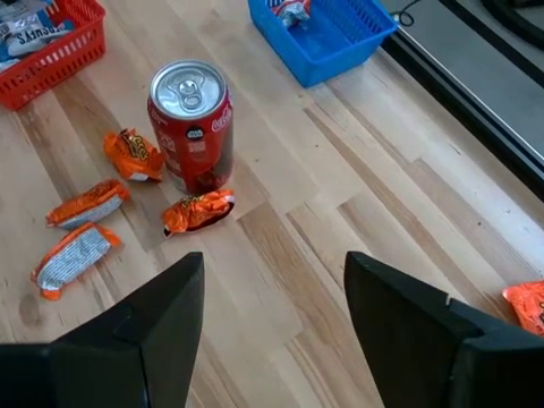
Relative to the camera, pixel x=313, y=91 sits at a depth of 42.8 centimetres.
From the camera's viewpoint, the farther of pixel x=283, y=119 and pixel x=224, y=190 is pixel x=283, y=119.
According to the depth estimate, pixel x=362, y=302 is 9.4 centimetres from the camera.
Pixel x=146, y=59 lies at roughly 42.3 centimetres from the camera.
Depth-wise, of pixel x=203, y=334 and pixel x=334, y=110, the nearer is pixel x=203, y=334.
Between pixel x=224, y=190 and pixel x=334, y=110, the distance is 16.3 centimetres.
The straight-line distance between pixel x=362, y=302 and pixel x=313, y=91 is 36.9 centimetres.
